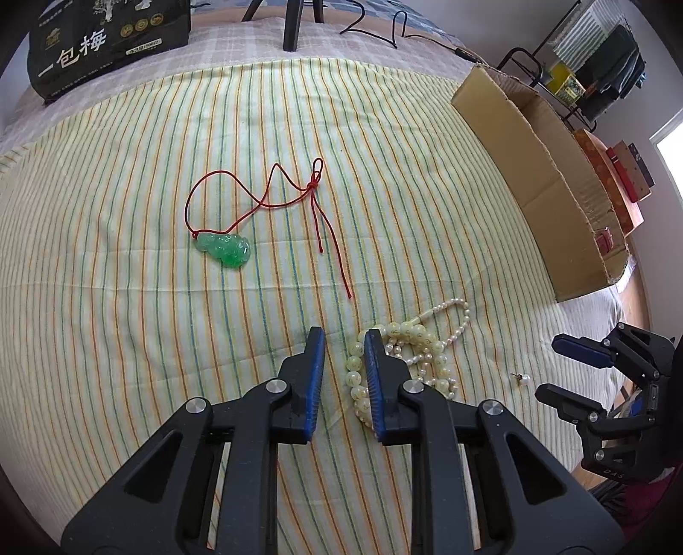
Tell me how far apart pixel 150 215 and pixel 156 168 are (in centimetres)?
3.6

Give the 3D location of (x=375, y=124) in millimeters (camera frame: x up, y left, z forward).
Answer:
(115, -26, 186)

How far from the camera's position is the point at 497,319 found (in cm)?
15.9

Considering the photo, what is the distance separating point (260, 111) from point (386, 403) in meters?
0.195

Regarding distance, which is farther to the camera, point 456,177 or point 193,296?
point 456,177

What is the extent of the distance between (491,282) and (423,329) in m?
0.073

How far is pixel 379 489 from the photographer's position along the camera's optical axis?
104mm

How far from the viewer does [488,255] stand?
0.171 m

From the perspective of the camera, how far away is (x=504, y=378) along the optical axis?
147 mm

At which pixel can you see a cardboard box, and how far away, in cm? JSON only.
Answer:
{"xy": [533, 170], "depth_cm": 17.6}

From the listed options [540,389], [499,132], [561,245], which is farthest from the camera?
[499,132]

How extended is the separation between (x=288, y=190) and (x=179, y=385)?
120mm

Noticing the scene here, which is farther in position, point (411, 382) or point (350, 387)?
point (350, 387)

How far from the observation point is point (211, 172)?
5.34 inches

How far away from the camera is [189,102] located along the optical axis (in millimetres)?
150

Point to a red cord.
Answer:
(312, 185)

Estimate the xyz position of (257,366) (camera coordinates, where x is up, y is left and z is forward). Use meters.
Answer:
(-0.045, 0.040, 0.113)

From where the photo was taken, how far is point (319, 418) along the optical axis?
0.112m

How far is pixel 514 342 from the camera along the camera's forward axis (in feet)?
0.514

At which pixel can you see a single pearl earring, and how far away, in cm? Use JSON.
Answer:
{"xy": [521, 377], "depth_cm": 14.7}
